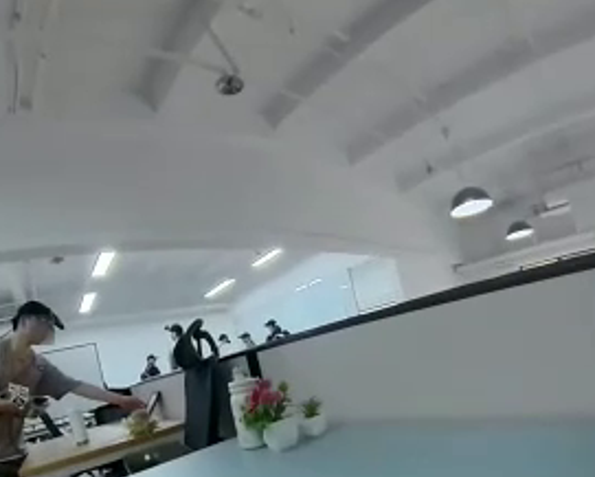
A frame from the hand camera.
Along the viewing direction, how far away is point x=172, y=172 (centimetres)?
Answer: Roughly 303.5 cm.
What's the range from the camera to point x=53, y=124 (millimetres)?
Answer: Roughly 2478 mm.
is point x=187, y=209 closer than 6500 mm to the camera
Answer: Yes.
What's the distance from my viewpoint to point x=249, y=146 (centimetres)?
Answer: Roughly 381.1 cm.
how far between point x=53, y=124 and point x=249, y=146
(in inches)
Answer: Roughly 76.5 in.
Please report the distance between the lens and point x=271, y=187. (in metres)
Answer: Roughly 3.803 m.
